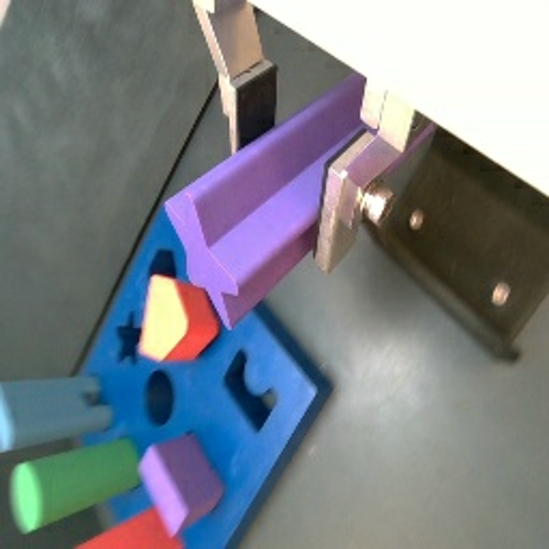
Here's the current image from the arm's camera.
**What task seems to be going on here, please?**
A gripper seems to be fitting shaped pieces into matching holes in a board.

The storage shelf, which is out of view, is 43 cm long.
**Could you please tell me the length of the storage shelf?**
43 cm

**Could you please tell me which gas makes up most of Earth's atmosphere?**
Nitrogen

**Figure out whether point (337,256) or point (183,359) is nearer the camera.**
Point (337,256) is the nearer one.

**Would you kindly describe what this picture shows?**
A metal gripper holds a purple star-shaped bar above a blue board with cut-out holes and several colourful pieces, on a grey surface.

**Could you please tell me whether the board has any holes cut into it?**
Yes, it does.

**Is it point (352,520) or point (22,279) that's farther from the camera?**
That would be point (22,279).

